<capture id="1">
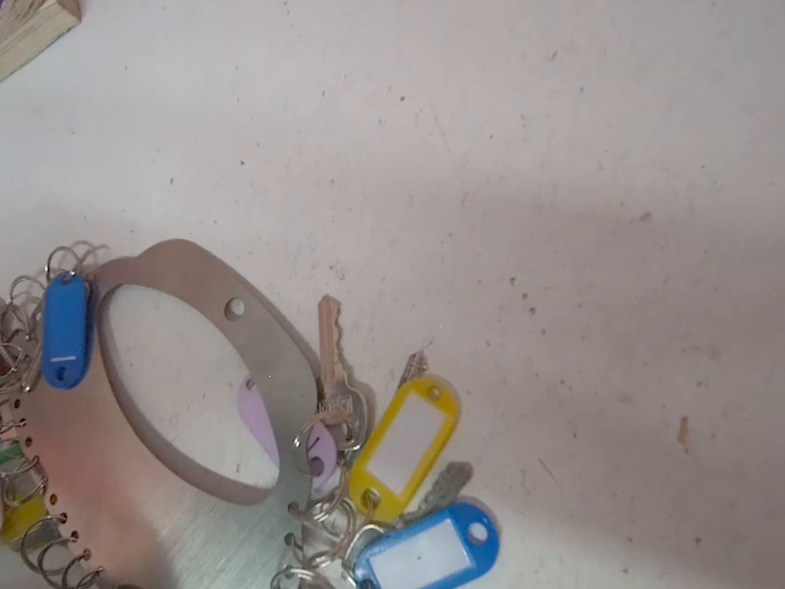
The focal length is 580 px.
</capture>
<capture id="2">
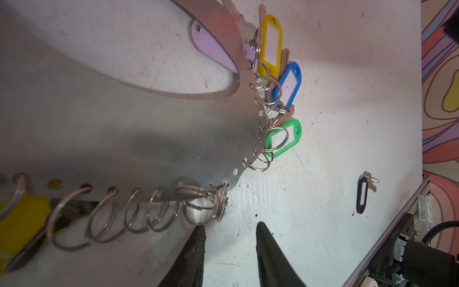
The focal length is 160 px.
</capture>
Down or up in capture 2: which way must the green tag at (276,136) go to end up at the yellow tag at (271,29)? up
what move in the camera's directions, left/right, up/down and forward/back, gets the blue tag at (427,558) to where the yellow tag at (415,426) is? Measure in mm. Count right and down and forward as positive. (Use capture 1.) -2, -38, 10
